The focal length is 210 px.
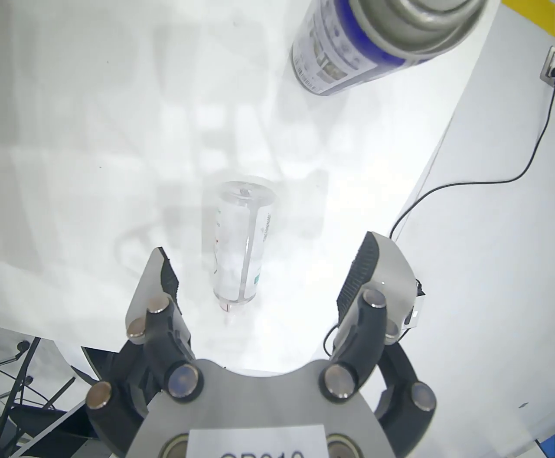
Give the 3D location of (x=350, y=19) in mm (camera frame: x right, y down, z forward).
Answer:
(22, -57, 52)

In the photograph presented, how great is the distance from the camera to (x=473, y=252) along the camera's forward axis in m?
0.907

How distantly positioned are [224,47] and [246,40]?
0.014 metres

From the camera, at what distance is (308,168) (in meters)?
0.159

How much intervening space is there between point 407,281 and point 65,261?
0.274 metres

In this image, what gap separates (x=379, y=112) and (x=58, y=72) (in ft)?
0.718

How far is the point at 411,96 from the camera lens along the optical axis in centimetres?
13.7

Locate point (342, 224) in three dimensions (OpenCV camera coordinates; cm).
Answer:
(6.2, -0.1, 18.1)

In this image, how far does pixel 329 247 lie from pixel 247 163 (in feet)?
0.342

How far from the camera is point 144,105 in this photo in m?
0.136

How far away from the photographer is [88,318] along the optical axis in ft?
0.739

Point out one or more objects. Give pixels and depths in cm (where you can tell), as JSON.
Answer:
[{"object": "blue-labelled spray can", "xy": [347, 47], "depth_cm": 6.2}, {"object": "clear plastic bottle", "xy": [238, 243]}]

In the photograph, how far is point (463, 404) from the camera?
4.978ft

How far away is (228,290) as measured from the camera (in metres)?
0.172

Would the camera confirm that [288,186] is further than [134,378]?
Yes

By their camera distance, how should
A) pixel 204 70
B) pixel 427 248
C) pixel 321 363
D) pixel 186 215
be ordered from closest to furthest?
pixel 321 363 → pixel 204 70 → pixel 186 215 → pixel 427 248

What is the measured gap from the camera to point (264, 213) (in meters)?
0.150

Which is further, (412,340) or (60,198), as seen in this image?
(412,340)
